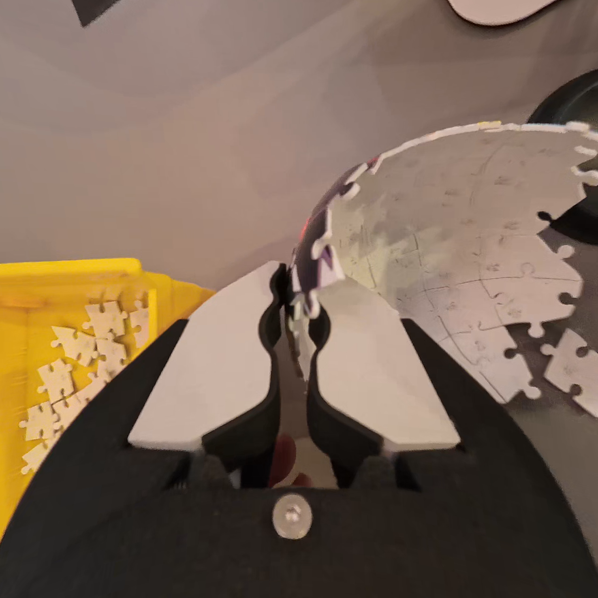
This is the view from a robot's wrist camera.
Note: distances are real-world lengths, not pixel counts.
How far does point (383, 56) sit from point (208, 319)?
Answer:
200 millimeters.
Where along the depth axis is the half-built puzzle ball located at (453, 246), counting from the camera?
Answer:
154 millimeters.
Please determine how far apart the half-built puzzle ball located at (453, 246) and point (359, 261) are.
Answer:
45 millimeters.
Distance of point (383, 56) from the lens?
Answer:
195 millimeters.
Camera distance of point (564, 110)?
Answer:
160 millimeters.
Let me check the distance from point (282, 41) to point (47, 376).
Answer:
299 millimeters.
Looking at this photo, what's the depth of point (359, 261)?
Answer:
153 millimeters.
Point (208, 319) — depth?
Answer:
94 millimeters.
